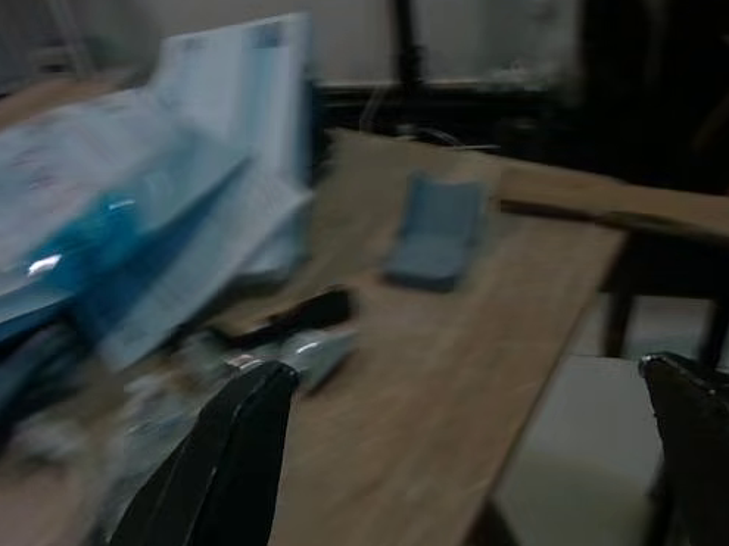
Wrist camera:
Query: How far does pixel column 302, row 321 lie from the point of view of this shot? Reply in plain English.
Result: Roughly 31.8 cm from the viewpoint.
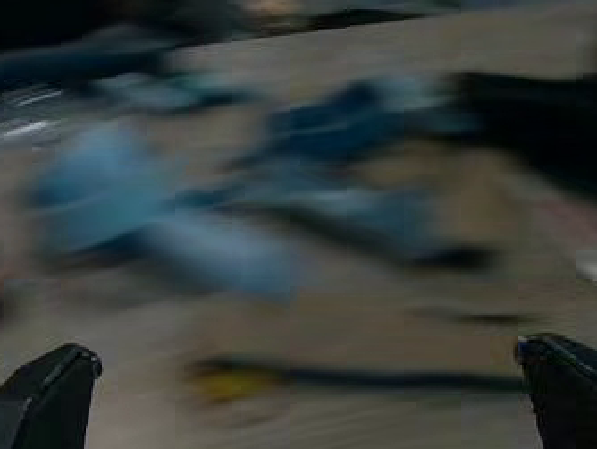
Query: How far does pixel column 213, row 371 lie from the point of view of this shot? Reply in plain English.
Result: Roughly 31.2 cm from the viewpoint.
